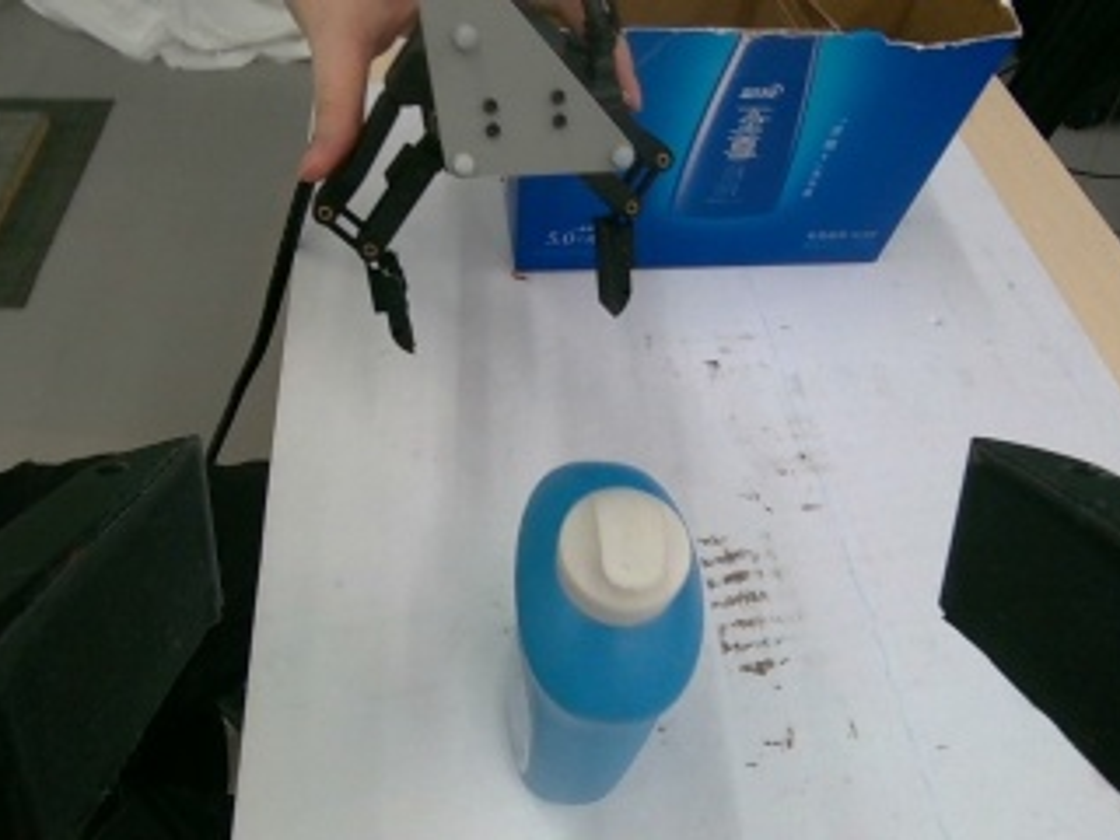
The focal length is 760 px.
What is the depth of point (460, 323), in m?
0.471
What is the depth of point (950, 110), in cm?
40.8
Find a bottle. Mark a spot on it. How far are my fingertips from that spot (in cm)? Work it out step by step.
Where the fingertips would meet: pixel (566, 463), depth ≈ 11.2 cm
Bottle: pixel (607, 649), depth ≈ 19.2 cm
Forward = object depth - fingertip depth = 19.2 - 11.2 = 8.0 cm
Right of the fingertips ≈ 1.7 cm
Down from the fingertips ≈ 5.1 cm
Total distance = √(forward² + right² + down²) = √(8.0² + 1.7² + 5.1²) = 9.6 cm
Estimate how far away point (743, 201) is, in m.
0.454
